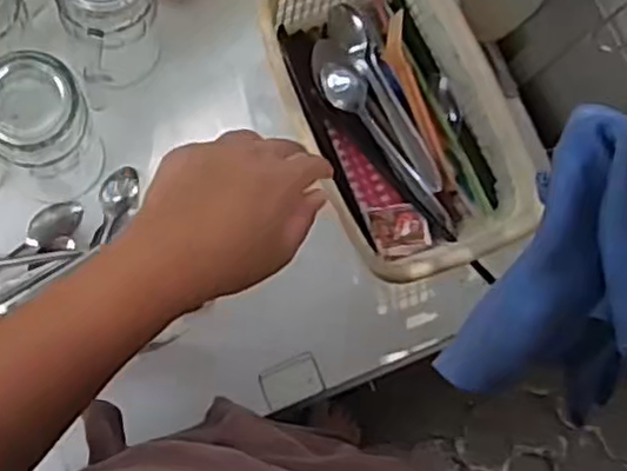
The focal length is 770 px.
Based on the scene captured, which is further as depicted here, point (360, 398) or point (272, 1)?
point (360, 398)

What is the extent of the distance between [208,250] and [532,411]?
4.073ft

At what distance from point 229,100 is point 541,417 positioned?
1111 millimetres

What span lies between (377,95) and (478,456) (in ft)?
3.331

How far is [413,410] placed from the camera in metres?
1.473

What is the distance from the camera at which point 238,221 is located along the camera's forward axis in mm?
411

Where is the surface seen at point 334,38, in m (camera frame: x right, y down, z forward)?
(0.016, -0.157, 0.617)

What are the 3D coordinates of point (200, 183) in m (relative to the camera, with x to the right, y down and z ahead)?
(-0.060, -0.028, 0.402)

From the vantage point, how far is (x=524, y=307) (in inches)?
15.22

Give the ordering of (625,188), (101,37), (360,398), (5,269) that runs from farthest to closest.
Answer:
(360,398) → (5,269) → (101,37) → (625,188)

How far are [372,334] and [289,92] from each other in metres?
0.196

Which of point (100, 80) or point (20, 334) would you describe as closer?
point (20, 334)

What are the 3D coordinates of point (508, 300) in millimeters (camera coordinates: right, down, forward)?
(94, 32, 391)

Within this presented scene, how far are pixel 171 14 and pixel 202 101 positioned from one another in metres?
0.076

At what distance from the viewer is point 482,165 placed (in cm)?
61.4

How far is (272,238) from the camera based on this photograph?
0.430 meters

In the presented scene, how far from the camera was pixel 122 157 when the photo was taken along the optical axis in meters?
0.597

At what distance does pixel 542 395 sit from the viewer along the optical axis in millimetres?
1526

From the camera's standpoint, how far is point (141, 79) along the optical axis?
0.609 m

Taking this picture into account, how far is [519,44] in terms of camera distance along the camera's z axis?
65.9cm

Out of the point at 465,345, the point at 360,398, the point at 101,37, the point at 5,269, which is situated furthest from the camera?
the point at 360,398

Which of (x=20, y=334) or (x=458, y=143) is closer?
(x=20, y=334)

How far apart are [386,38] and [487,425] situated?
1027mm
